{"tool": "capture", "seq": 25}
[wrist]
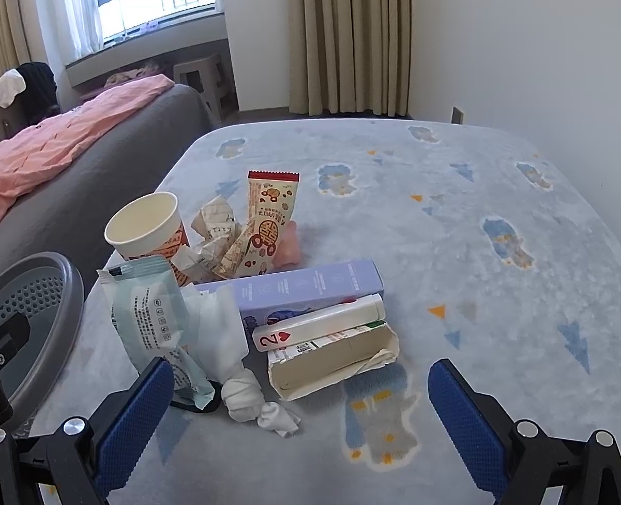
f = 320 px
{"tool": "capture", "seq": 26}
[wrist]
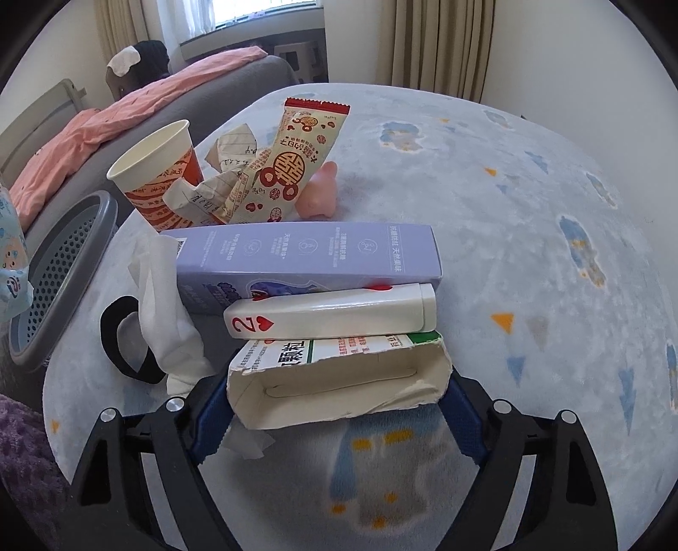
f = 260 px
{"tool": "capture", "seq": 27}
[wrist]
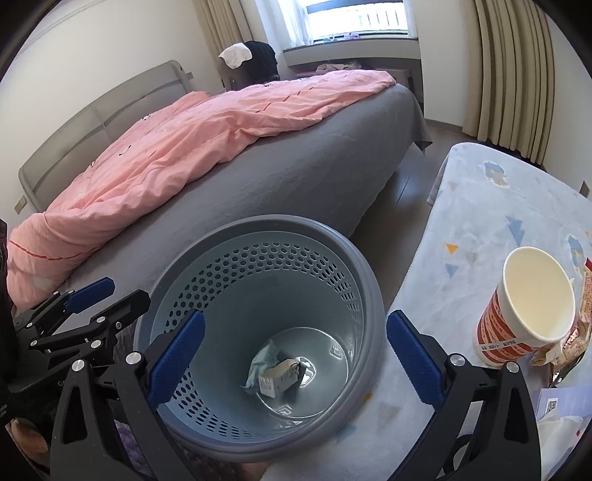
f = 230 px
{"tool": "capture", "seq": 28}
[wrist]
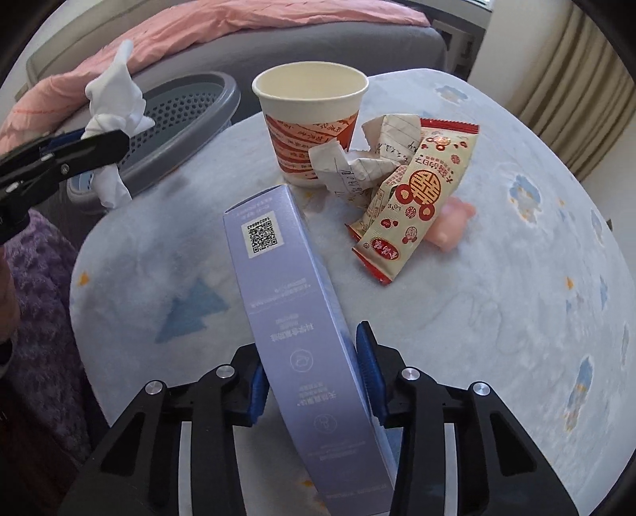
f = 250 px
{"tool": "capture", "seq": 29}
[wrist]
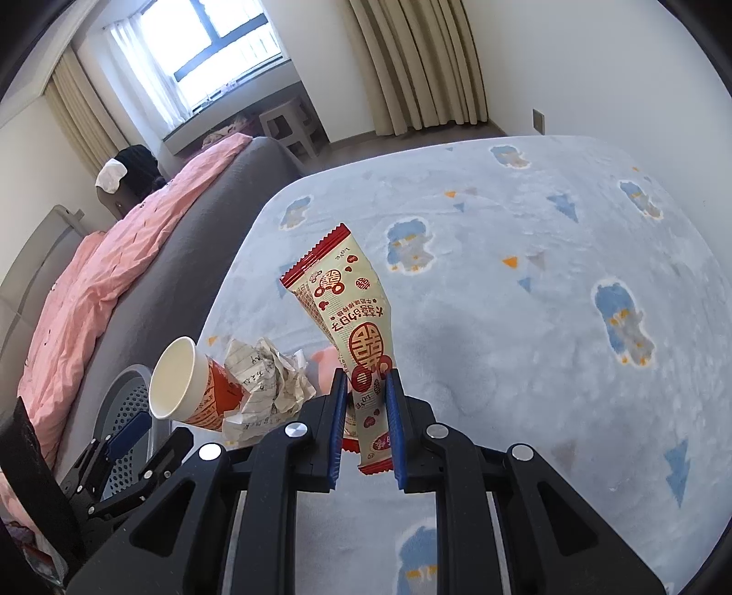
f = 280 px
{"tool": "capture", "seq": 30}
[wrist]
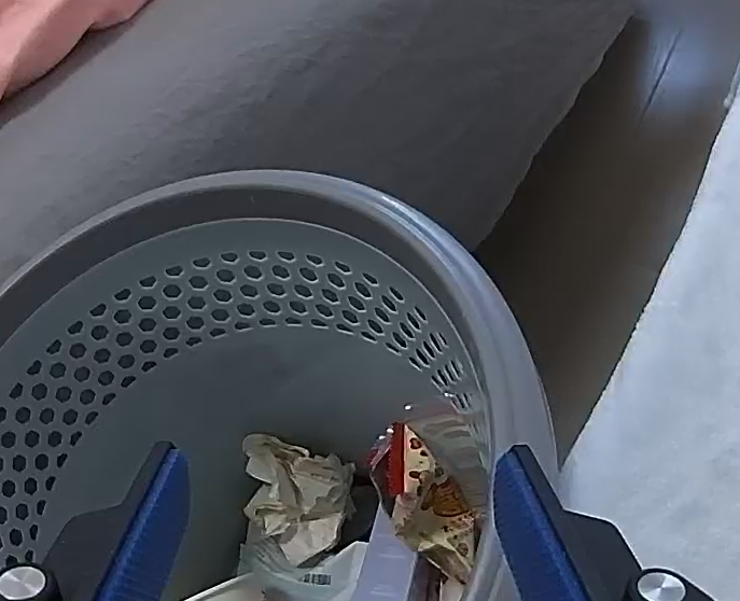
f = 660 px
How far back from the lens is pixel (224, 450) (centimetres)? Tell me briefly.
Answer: Depth: 38.8 cm.
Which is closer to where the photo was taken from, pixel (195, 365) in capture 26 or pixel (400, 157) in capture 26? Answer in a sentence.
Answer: Pixel (195, 365) in capture 26 is nearer the lens.
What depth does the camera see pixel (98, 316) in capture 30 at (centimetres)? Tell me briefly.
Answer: Looks like 30.5 cm.
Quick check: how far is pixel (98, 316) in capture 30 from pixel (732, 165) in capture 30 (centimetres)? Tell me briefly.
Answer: Around 29.3 cm, point to point.
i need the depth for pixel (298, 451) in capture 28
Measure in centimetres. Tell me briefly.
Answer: 7.3 cm.
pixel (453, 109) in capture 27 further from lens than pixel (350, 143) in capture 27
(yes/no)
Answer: yes
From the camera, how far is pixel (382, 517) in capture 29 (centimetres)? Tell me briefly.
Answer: Roughly 15.1 cm.
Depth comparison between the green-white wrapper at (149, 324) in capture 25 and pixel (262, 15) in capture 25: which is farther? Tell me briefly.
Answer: Pixel (262, 15) in capture 25.
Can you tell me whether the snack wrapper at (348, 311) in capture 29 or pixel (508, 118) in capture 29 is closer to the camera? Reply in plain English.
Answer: The snack wrapper at (348, 311) in capture 29, by the look of it.
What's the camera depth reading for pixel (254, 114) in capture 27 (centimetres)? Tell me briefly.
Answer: 38.3 cm.
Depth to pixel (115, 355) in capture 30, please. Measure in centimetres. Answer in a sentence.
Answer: The depth is 32.2 cm.
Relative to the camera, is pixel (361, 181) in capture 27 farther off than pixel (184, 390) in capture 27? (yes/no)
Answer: yes
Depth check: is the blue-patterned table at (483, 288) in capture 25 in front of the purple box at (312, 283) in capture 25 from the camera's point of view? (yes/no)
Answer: no
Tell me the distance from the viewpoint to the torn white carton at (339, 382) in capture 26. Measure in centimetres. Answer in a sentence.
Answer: Its depth is about 9.5 cm.
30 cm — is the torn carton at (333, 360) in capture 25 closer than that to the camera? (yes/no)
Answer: yes
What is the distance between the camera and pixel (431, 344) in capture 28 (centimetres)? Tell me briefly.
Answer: Close to 14.1 cm.
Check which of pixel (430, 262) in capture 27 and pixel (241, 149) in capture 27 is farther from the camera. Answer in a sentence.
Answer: Pixel (241, 149) in capture 27 is farther.
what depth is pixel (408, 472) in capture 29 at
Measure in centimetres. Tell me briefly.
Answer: Depth: 6.3 cm.
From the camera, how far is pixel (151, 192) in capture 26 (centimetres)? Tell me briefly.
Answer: Around 13.0 cm.
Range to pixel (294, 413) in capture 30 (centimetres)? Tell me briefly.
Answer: Roughly 38.1 cm.
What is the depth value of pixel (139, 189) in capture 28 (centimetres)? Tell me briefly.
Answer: 17.8 cm from the camera.
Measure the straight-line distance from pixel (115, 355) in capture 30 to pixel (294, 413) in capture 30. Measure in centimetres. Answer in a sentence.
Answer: That's roughly 11.1 cm.
